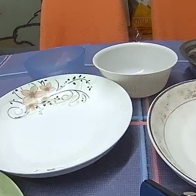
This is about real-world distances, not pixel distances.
Input: Please give distance of the point at (104, 119) from the point at (3, 48).
Output: They're about 1.528m apart.
Input: Give the depth of the point at (108, 88) relative to the camera.
Output: It's about 0.284m away.
Input: does the point at (3, 48) sit closer to the lens than the point at (82, 130) does
Output: no
